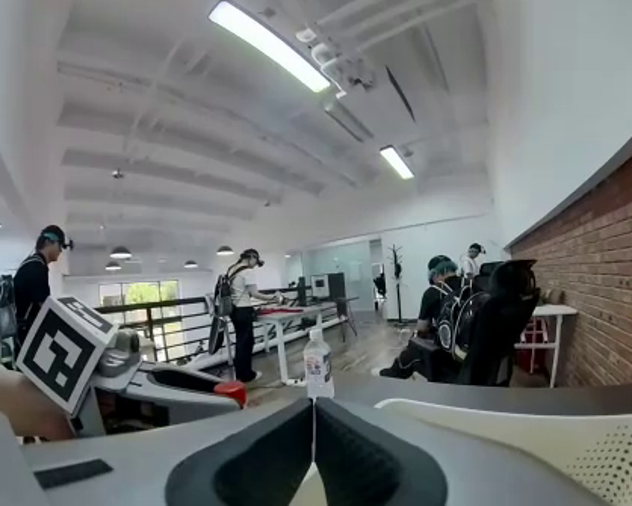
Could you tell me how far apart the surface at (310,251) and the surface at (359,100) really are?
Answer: 3.96 meters
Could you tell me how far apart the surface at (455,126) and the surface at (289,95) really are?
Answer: 2.37 meters
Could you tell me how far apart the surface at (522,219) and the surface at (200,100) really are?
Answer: 3.96 meters
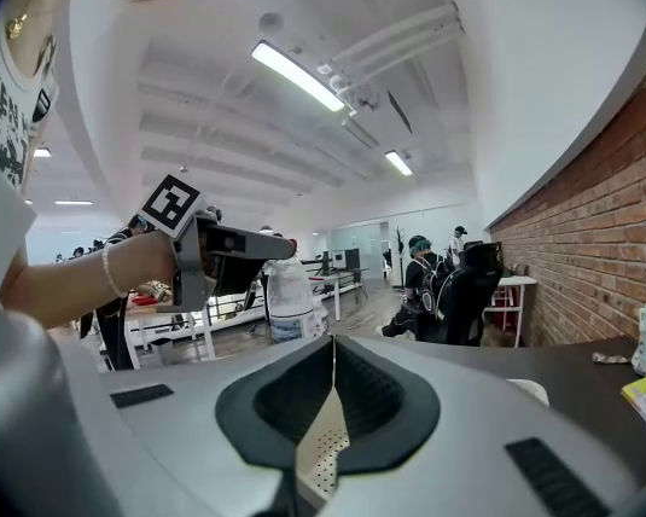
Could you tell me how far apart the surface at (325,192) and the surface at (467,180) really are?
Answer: 4.22 meters
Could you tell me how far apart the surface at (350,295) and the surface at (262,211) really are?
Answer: 4.04 meters
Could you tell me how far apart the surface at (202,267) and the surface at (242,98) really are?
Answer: 3.11 meters
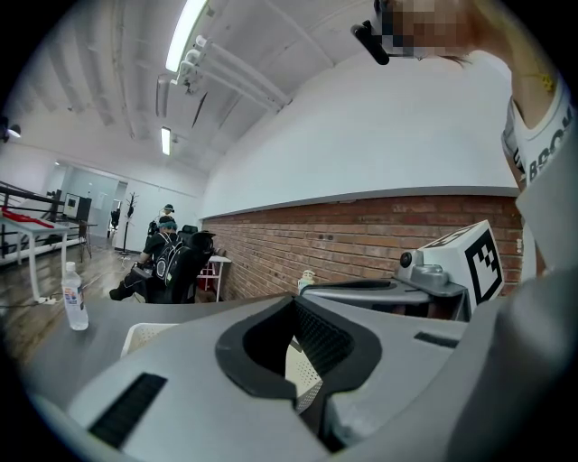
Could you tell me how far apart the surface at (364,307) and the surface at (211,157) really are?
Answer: 4.46 meters
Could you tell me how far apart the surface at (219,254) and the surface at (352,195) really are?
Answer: 2.09 meters
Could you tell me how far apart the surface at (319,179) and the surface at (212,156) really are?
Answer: 3.81 meters
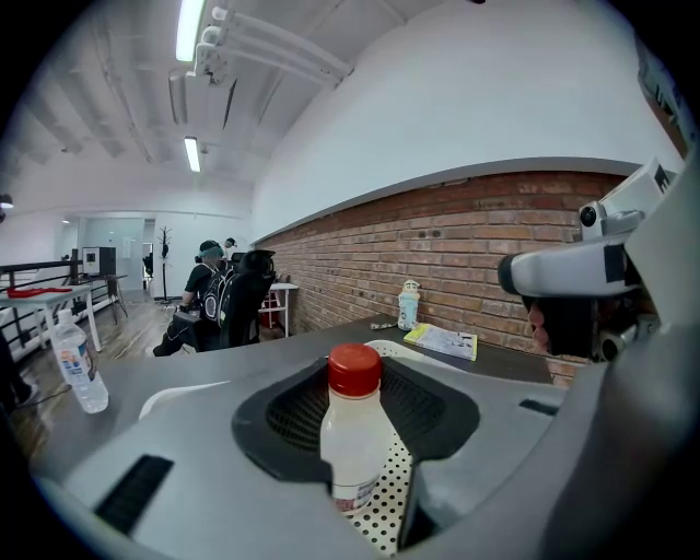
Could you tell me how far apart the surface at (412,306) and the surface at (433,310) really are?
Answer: 0.13 meters
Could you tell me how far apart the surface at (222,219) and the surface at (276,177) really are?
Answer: 2.42 meters
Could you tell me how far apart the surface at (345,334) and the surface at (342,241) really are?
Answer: 0.76 meters
